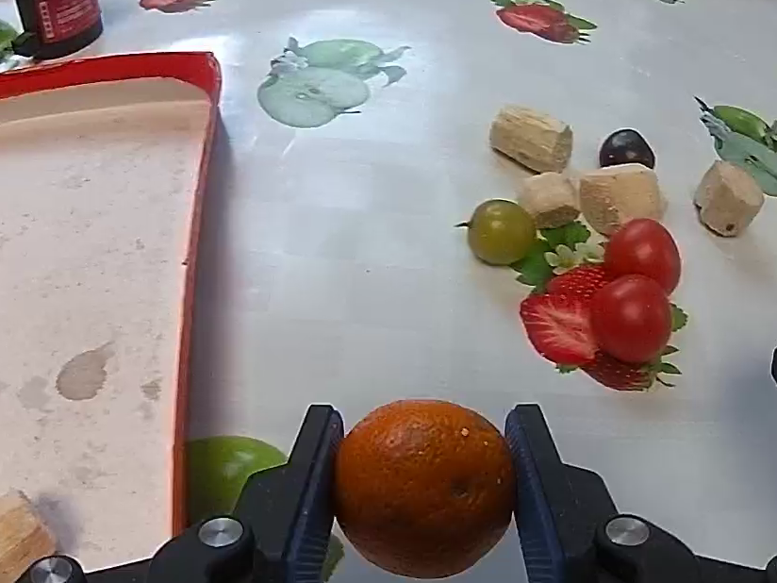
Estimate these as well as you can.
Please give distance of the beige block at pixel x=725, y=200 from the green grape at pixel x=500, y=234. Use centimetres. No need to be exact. It's about 12 centimetres.
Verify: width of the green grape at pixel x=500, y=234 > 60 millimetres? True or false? False
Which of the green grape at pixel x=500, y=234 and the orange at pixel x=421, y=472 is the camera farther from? The green grape is deeper.
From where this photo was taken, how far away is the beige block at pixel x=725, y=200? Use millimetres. 251 millimetres, roughly.
